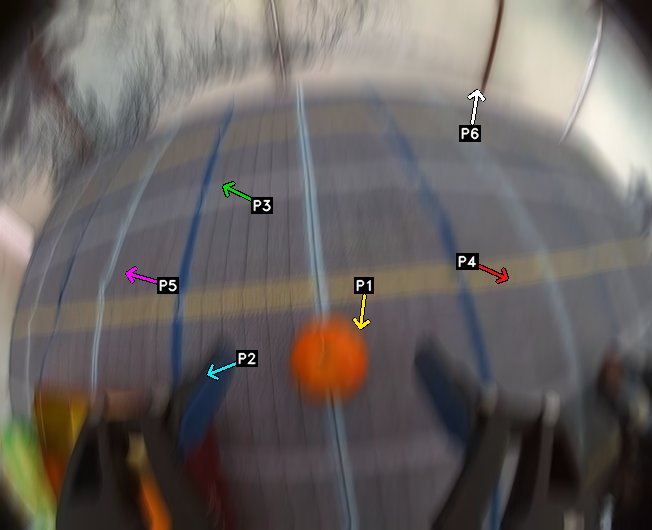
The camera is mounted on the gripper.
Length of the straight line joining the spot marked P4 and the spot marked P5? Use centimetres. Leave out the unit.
32.9

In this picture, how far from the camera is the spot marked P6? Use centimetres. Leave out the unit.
45.6

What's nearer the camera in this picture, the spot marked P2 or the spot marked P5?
spot marked P2

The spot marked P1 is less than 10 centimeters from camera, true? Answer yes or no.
No.

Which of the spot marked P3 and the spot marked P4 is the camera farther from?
spot marked P3

